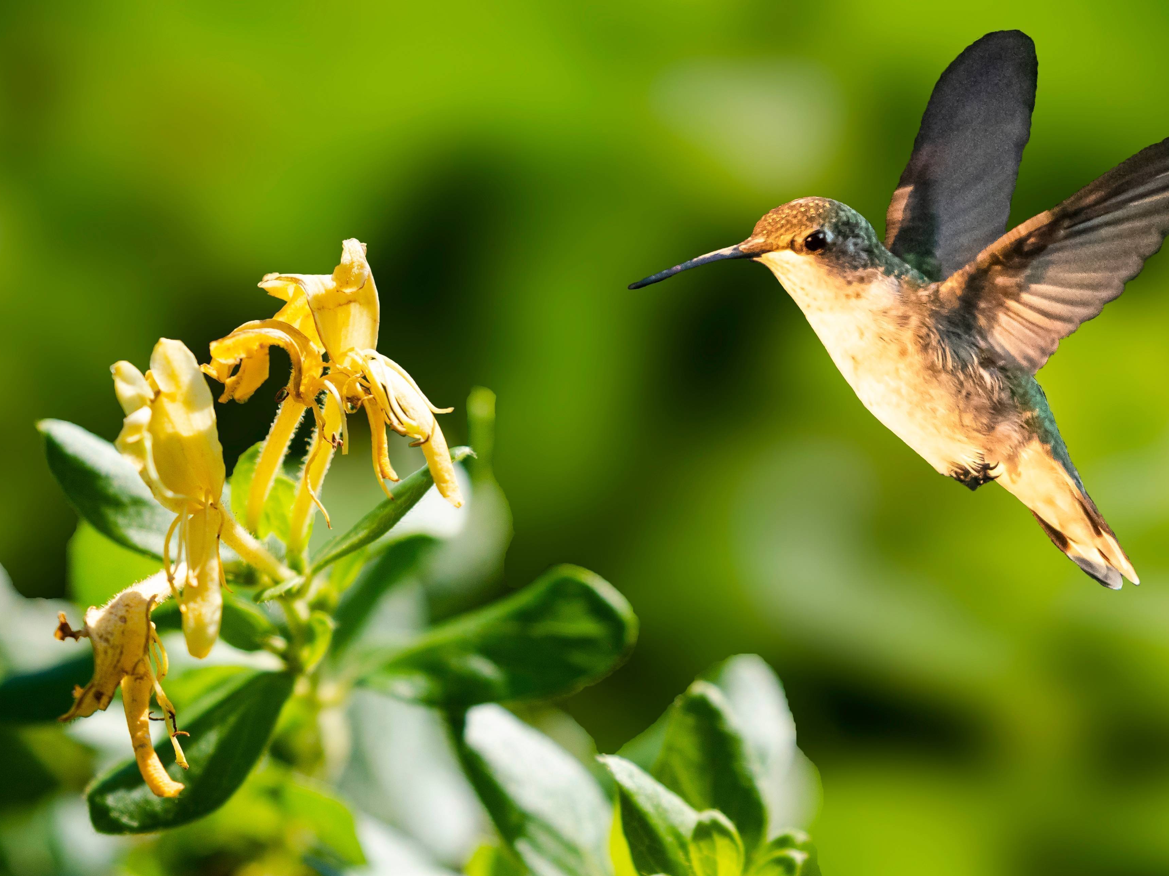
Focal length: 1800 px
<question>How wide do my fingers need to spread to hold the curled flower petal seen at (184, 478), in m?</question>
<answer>In reality, the curled flower petal seen at (184, 478) is 0.010 meters wide.</answer>
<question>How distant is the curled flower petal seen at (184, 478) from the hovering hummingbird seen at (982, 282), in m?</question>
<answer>The distance from the hovering hummingbird seen at (982, 282) to the curled flower petal seen at (184, 478) is 0.111 meters.</answer>
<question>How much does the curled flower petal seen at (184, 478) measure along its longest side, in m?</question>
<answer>The estimated length of the curled flower petal seen at (184, 478) is 0.041 meters.</answer>
